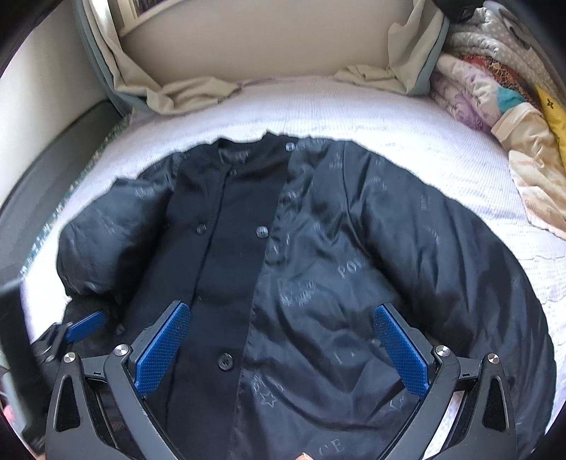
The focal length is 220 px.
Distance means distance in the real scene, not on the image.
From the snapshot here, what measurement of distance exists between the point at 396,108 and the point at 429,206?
1.267 feet

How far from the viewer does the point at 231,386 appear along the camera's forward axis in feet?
0.513

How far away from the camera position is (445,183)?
0.827 ft

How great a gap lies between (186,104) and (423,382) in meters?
0.867

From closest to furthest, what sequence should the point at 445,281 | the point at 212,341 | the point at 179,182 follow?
the point at 445,281 → the point at 212,341 → the point at 179,182

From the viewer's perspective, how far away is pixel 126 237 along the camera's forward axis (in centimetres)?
20.9

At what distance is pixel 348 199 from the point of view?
24.0cm

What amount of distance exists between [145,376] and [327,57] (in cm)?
92.2

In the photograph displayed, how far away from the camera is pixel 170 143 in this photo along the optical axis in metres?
0.486

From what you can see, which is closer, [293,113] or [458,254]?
[458,254]

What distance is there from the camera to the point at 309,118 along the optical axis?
0.427 m

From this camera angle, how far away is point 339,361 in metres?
0.151

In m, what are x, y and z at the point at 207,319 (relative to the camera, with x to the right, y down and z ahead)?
(-0.073, 0.077, 0.200)

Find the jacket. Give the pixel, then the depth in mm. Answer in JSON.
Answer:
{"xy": [318, 269], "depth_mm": 209}

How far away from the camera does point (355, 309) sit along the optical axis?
0.174m

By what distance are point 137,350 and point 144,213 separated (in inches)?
8.47

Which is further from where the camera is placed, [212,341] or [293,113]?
[293,113]

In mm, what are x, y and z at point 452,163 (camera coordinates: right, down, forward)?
(302, -139, 275)
